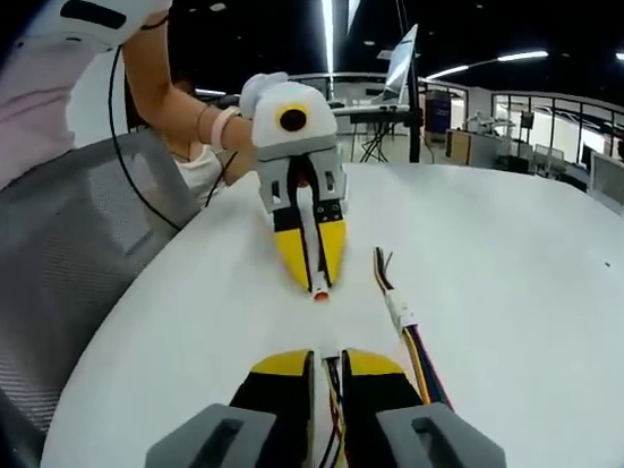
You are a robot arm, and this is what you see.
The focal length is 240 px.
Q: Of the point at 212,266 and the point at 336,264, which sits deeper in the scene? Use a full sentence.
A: Comparing the point at 336,264 and the point at 212,266, the more distant object is the point at 212,266.
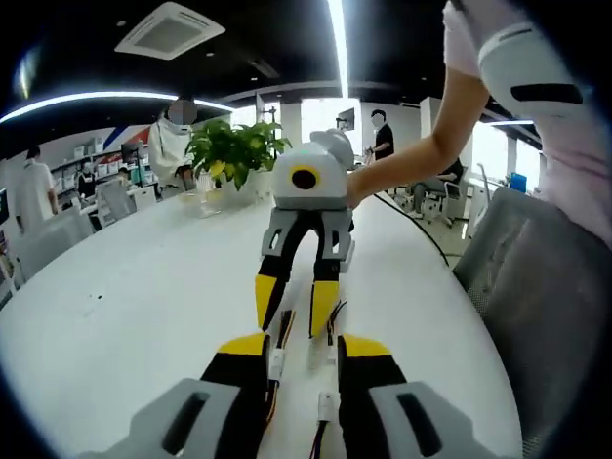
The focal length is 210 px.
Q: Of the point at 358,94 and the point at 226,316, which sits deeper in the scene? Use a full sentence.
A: Comparing the point at 226,316 and the point at 358,94, the more distant object is the point at 358,94.
